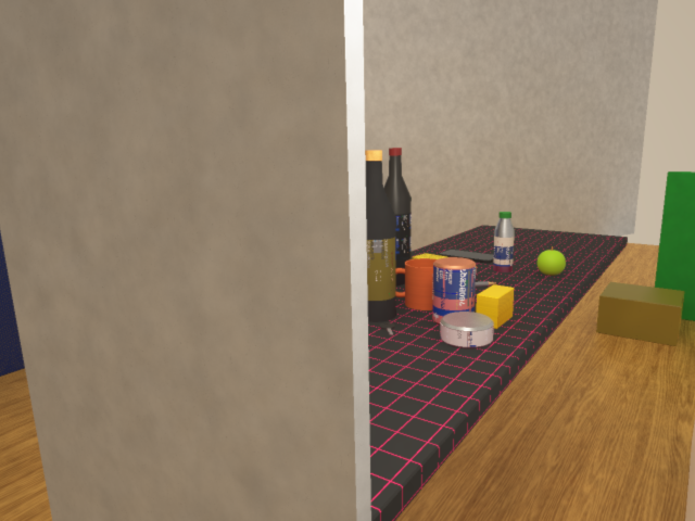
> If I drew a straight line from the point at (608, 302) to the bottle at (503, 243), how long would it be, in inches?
66.1 in.
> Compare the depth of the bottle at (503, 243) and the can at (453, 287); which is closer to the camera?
The can.
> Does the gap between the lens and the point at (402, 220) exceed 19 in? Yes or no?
Yes.
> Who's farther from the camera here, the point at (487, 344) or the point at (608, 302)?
The point at (608, 302).
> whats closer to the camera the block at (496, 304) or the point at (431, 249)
The block at (496, 304).
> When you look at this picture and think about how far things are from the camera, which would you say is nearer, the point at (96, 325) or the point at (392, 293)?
The point at (96, 325).
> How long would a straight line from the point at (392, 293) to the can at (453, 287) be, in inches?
4.6 in.
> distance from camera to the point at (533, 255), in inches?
55.4 in.
